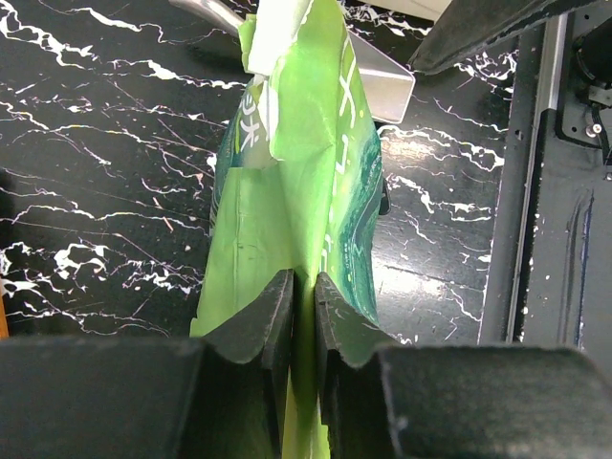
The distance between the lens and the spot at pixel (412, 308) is 35.5 centimeters.
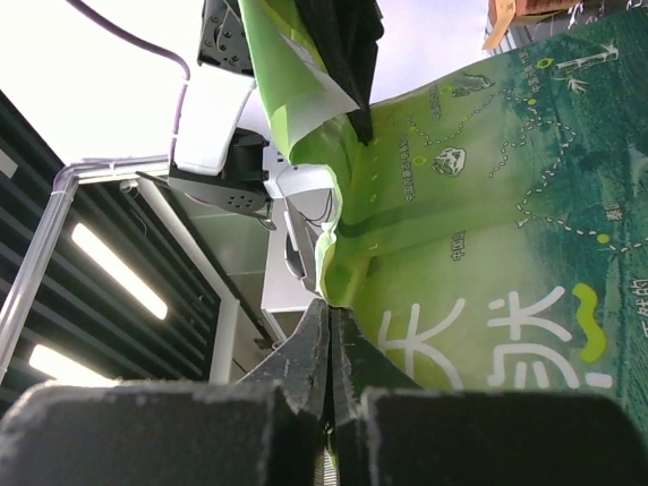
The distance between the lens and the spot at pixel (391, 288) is 15.2 centimeters.
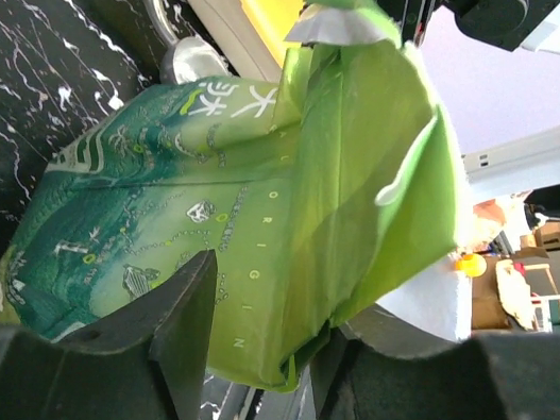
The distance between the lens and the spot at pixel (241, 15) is 43.4 centimeters.
